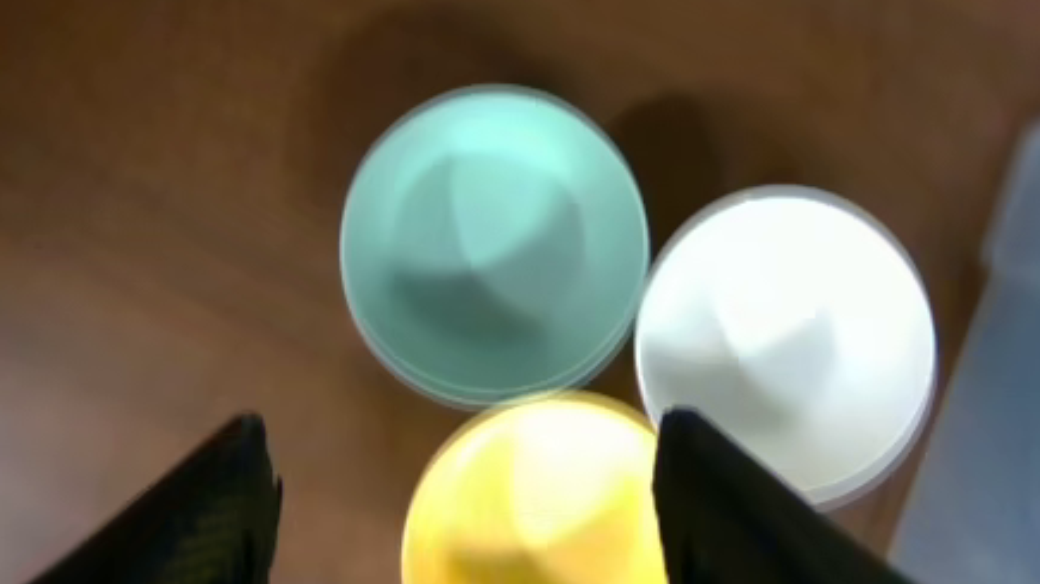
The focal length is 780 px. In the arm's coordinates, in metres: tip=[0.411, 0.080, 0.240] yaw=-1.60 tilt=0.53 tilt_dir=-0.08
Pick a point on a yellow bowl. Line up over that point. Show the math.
Yellow bowl: pixel (531, 518)
Where the gripper would land: (452, 294)
Error right in the picture ~ 0.036 m
Error up in the picture ~ -0.097 m
Picture right, in the arm's axes = (cos(yaw), sin(yaw)) = (cos(-1.60), sin(-1.60)) = (-0.029, -1.000)
Picture up, in the arm's axes = (-sin(yaw), cos(yaw)) = (1.000, -0.029)
Move = error right * picture right + error up * picture up = 0.036 * (-0.029, -1.000) + (-0.097) * (1.000, -0.029) = (-0.098, -0.033) m
Target = tip + move = (0.411, 0.080) + (-0.098, -0.033) = (0.313, 0.047) m
Length of the move = sqrt((-0.098)**2 + (-0.033)**2) = 0.103 m
Already lined up (within 0.02 m)? 0.103 >= 0.02, so no
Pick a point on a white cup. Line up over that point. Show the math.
White cup: pixel (787, 319)
Where the gripper would land: (452, 294)
Error right in the picture ~ 0.150 m
Error up in the picture ~ -0.010 m
Picture right, in the arm's axes = (cos(yaw), sin(yaw)) = (cos(-1.60), sin(-1.60)) = (-0.029, -1.000)
Picture up, in the arm's axes = (-sin(yaw), cos(yaw)) = (1.000, -0.029)
Move = error right * picture right + error up * picture up = 0.150 * (-0.029, -1.000) + (-0.010) * (1.000, -0.029) = (-0.014, -0.150) m
Target = tip + move = (0.411, 0.080) + (-0.014, -0.150) = (0.397, -0.070) m
Length of the move = sqrt((-0.014)**2 + (-0.150)**2) = 0.151 m
Already lined up (within 0.02 m)? 0.151 >= 0.02, so no
